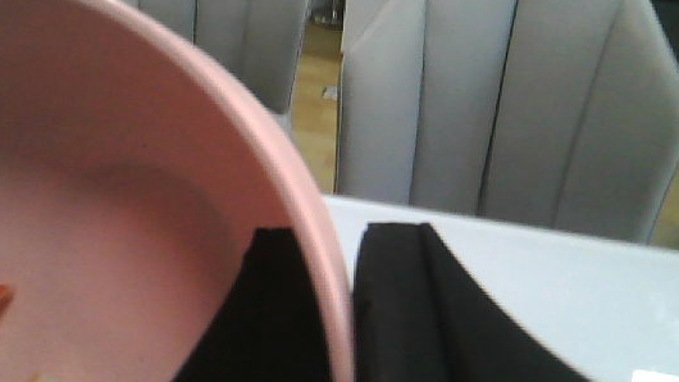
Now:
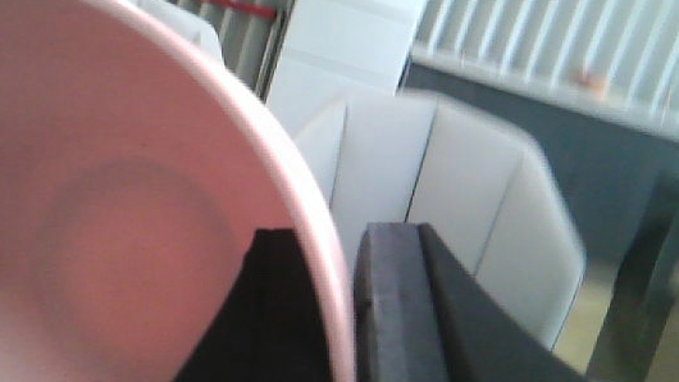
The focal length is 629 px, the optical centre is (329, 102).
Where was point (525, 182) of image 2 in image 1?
[629, 21]
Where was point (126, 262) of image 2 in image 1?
hidden
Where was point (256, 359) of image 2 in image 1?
on the gripper
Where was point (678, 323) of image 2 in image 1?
out of view
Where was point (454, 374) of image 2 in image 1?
on the gripper
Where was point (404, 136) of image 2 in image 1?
out of view
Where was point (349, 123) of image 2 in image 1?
out of view
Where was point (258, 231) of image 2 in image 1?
on the gripper
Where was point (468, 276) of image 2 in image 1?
on the gripper
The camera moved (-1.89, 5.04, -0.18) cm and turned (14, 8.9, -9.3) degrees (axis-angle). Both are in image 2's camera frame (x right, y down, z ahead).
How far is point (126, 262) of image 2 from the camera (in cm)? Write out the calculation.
In image 1: hidden, so can't triangulate
Depth ≈ 15.2 cm
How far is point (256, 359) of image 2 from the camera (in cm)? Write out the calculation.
In image 1: it moves with the camera, so can't triangulate
Depth ≈ 7.9 cm
